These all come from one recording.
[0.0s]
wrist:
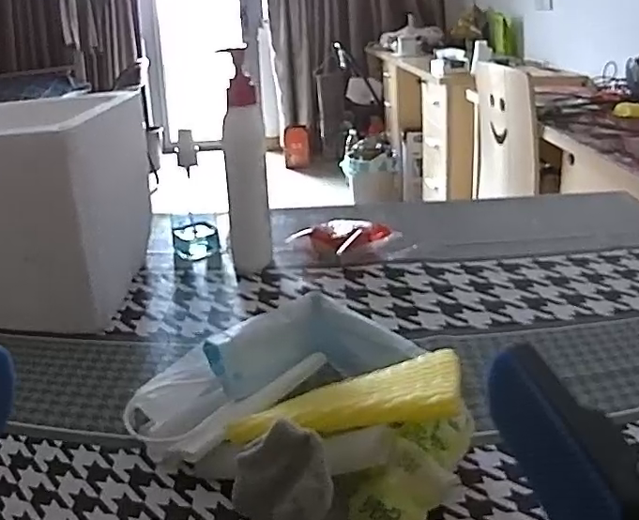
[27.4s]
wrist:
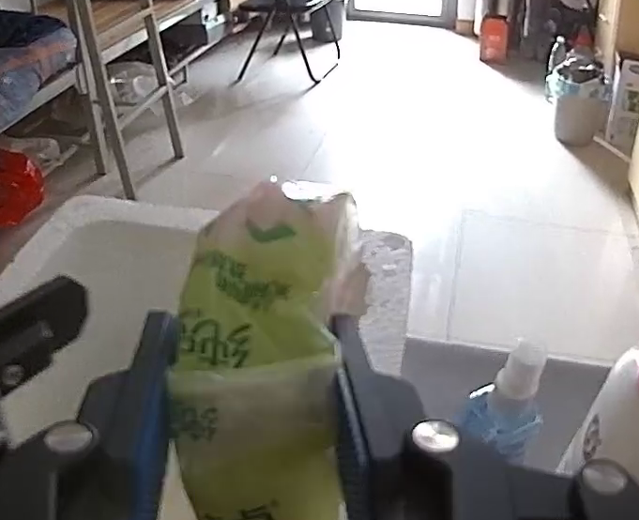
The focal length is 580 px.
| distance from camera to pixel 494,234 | 1.81 m |
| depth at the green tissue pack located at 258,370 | 0.10 m |
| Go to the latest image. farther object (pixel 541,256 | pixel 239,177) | pixel 239,177 |
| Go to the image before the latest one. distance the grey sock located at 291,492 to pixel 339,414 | 0.05 m |
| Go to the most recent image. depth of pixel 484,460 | 0.08 m |
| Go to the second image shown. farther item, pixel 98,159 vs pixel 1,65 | pixel 98,159 |
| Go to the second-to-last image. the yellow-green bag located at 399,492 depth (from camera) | 0.23 m |
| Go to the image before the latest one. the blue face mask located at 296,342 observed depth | 0.35 m |
